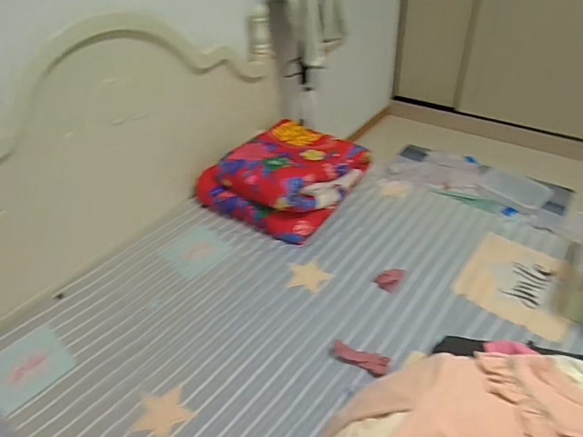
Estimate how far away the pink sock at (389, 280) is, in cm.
139.3
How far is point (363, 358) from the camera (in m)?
1.145
